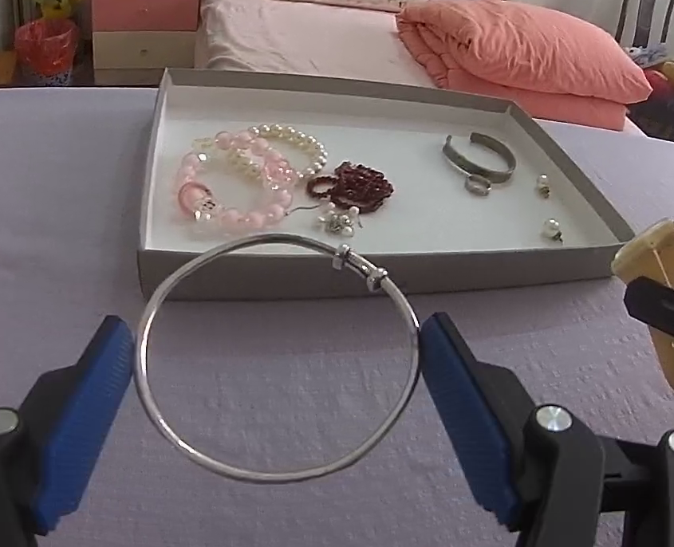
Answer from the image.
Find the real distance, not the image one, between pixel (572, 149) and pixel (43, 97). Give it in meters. 0.521 meters.
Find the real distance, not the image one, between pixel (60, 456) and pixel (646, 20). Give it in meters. 2.946 meters.
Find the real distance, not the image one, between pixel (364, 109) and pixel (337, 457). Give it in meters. 0.301 meters.
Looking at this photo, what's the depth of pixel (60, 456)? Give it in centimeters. 6.9 centimeters.
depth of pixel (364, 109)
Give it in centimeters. 40.6 centimeters.
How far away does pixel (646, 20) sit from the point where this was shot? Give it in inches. 79.2 inches.
